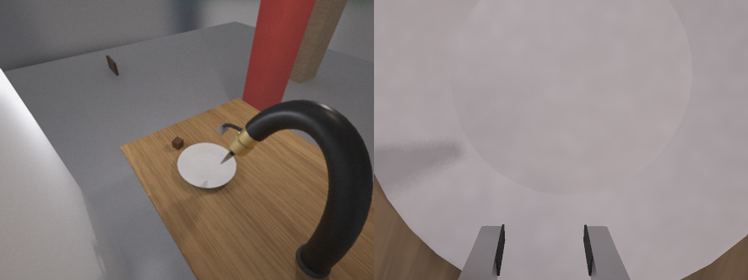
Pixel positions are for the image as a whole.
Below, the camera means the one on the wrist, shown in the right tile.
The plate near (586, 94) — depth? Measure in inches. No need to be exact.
The distance between the lens and the plate near (586, 94) is 8 inches.
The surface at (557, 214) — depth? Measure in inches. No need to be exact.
The distance between the lens and the surface at (557, 214) is 8 inches.
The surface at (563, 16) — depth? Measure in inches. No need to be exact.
The distance between the lens and the surface at (563, 16) is 8 inches.
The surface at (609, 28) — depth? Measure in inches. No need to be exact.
The distance between the lens and the surface at (609, 28) is 8 inches.
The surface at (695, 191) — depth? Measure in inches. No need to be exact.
The distance between the lens and the surface at (695, 191) is 7 inches.
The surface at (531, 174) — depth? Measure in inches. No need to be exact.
The distance between the lens and the surface at (531, 174) is 8 inches.
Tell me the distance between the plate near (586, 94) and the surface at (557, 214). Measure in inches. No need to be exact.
As the crow flies, the plate near (586, 94) to the surface at (557, 214) is 3 inches.
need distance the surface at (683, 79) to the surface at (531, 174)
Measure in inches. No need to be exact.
Going straight from the surface at (683, 79) to the surface at (531, 174) covers 4 inches.
